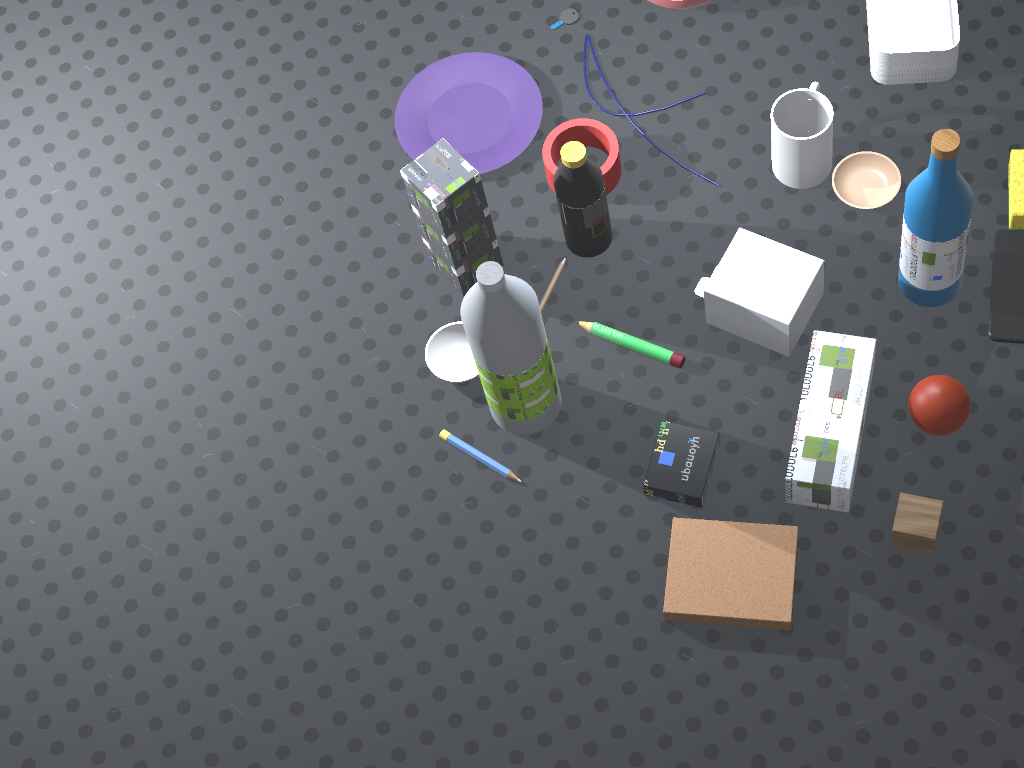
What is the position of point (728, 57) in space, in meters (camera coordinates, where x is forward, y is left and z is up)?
(2.563, -0.285, 0.430)

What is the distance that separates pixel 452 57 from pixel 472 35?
5.4 centimetres

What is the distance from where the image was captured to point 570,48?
260.4 centimetres

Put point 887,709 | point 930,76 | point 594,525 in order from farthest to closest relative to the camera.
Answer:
point 930,76
point 594,525
point 887,709

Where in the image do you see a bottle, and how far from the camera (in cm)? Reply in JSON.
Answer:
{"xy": [582, 202], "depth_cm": 233.8}

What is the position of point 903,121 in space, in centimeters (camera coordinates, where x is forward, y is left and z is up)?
(248.2, -50.0, 33.5)

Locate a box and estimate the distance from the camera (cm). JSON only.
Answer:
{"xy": [731, 573], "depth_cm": 220.4}

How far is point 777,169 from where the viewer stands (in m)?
2.448

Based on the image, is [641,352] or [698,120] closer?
[641,352]

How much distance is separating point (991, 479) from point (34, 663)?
1140mm

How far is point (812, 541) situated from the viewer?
2237 millimetres

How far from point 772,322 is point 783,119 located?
0.296m

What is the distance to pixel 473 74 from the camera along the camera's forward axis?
8.513 ft

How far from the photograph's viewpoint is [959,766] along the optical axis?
209.7 cm

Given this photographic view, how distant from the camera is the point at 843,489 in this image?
219.3 centimetres

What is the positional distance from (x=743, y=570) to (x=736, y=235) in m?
0.415

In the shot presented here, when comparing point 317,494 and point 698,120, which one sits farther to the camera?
point 698,120

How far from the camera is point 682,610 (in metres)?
2.192

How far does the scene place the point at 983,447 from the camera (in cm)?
226.3
